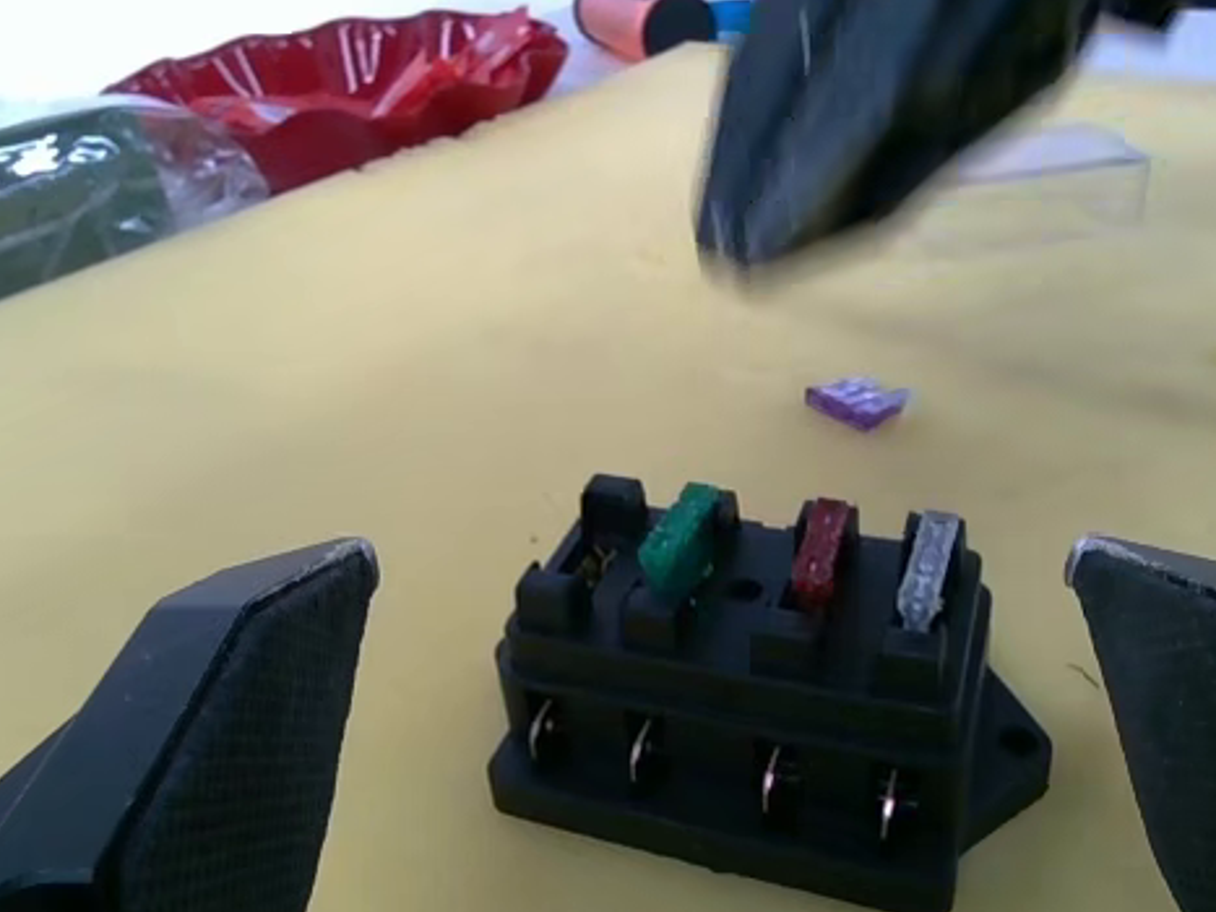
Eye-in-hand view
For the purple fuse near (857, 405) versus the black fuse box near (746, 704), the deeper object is the purple fuse.
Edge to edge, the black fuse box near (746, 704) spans 5.3cm.
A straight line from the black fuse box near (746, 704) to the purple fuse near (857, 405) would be 11.7cm long.
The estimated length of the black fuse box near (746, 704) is 8.0cm.
